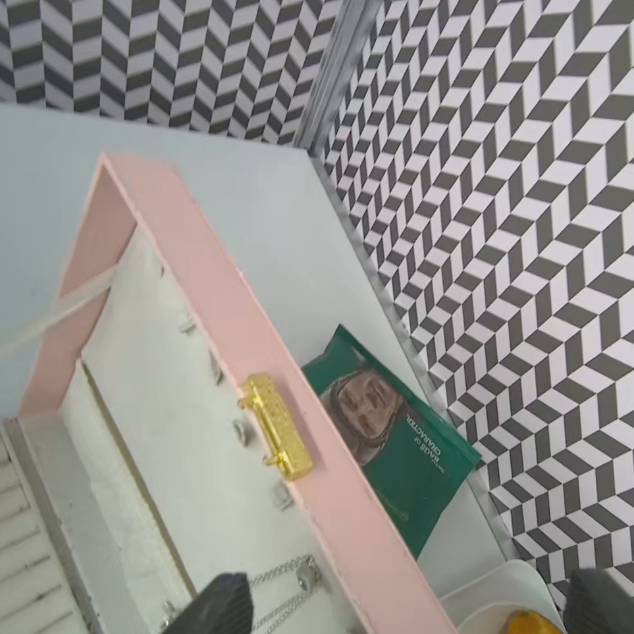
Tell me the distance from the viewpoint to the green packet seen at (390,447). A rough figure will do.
45 cm
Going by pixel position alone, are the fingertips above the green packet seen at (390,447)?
no
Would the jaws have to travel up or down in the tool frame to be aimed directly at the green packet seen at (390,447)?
down
